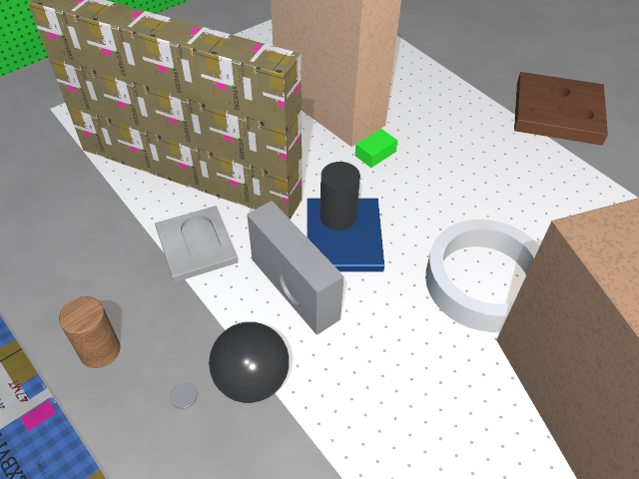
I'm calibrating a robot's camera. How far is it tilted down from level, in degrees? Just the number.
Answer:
51
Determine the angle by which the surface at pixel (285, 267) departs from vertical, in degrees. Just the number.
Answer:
1
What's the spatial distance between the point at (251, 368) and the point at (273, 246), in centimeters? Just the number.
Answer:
10
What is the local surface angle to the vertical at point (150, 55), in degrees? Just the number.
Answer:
0
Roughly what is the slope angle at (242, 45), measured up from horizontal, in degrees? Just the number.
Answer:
0
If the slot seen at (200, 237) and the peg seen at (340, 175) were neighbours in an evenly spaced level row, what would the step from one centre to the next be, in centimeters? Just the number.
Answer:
12
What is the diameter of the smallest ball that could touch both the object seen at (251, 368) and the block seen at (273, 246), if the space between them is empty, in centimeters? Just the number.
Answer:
3
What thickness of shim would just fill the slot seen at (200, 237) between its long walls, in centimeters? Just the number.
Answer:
3
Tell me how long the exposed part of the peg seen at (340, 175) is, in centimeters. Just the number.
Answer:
5
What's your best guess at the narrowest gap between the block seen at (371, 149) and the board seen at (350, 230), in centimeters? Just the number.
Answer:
5
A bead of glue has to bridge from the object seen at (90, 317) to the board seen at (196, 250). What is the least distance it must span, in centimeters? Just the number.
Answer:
6
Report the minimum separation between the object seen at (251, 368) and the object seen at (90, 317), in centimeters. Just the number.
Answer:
8
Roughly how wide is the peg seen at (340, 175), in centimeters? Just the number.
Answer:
3
